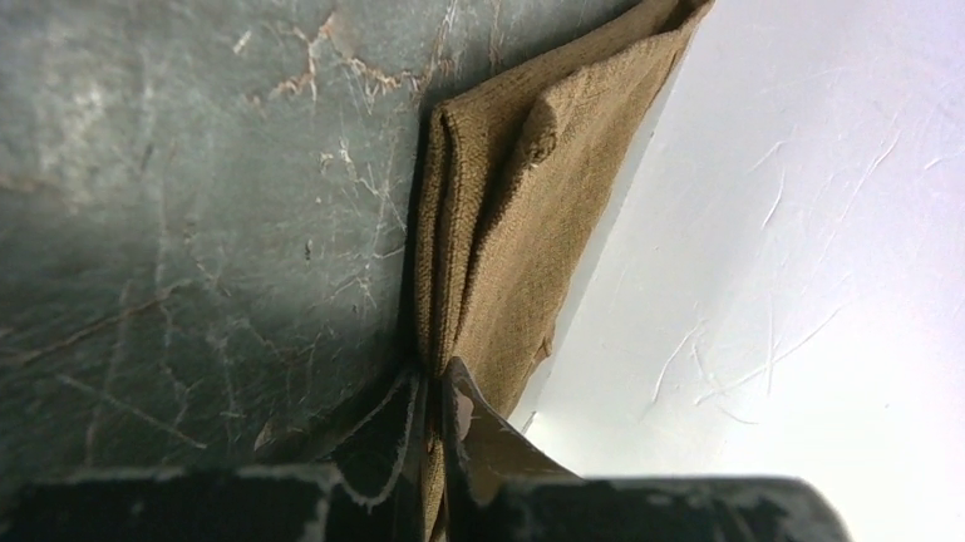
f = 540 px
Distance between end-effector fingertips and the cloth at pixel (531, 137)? 6.6 centimeters
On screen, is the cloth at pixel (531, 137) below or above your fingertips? above
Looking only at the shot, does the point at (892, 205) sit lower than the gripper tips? no
